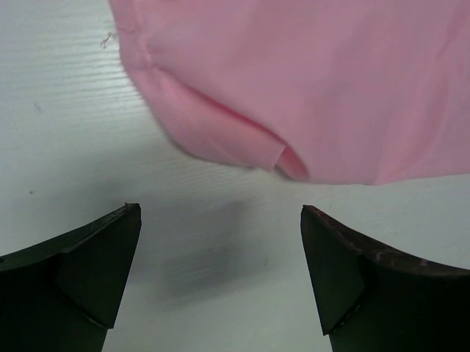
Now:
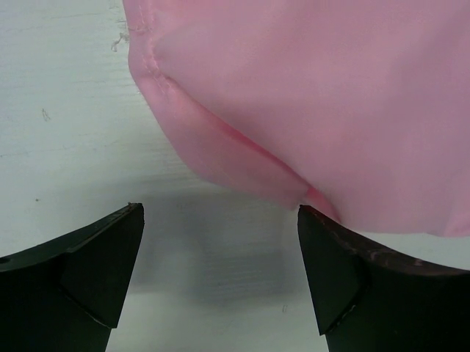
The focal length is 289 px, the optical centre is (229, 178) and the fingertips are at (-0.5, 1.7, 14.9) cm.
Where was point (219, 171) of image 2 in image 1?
[211, 145]
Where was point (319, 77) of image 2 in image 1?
[280, 65]
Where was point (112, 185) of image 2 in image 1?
[105, 172]
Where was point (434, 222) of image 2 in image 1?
[368, 172]
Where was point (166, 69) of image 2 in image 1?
[159, 61]
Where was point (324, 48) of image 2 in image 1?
[282, 41]
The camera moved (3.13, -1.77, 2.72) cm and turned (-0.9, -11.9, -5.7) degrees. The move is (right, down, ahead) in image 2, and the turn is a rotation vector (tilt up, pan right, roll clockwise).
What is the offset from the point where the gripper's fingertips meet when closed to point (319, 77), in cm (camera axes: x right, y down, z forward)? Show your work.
Match in image 1: (280, 65)
Lens distortion: small
Corrected for the turn = (280, 65) rotated by (0.9, 11.9, 5.7) degrees = (358, 61)
Disparity in x = 358 - 319 = 39 px
Pixels from centre = 358 - 229 = 129 px
Depth = (focal length × move right - pixels from centre × move ahead) / disparity = (289 × 3.13 - 129 × 2.72) / 39 = (904.57 - 350.88) / 39 = 553.69 / 39 = 14.2 cm
Right of the camera = (x - centre x) × depth / focal length = (319 - 229) × 14.2 / 289 = 4.4 cm
Down from the camera = (y - centre y) × depth / focal length = (77 - 178) × 14.2 / 289 = -5.0 cm
Offset = (right, down, depth) - fingertips = (4.4, -5.0, 14.2) - (-0.5, 1.7, 14.9) = (4.9, -6.7, -0.7) cm
Between the fingers? no
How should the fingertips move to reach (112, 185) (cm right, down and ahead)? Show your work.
Match in image 1: (105, 172)
Lens distortion: small
Corrected for the turn = (105, 172) rotated by (0.9, 11.9, 5.7) degrees = (172, 159)
Disparity in x = 172 - 112 = 60 px
Pixels from centre = 172 - 229 = -57 px
Depth = (focal length × move right - pixels from centre × move ahead) / disparity = (289 × 3.13 - (-57) × 2.72) / 60 = (904.57 - (-155.04)) / 60 = 1059.61 / 60 = 17.7 cm
Right of the camera = (x - centre x) × depth / focal length = (112 - 229) × 17.7 / 289 = -7.2 cm
Down from the camera = (y - centre y) × depth / focal length = (185 - 178) × 17.7 / 289 = 0.4 cm
Offset = (right, down, depth) - fingertips = (-7.2, 0.4, 17.7) - (-0.5, 1.7, 14.9) = (-6.7, -1.3, 2.8) cm
Between the fingers? no
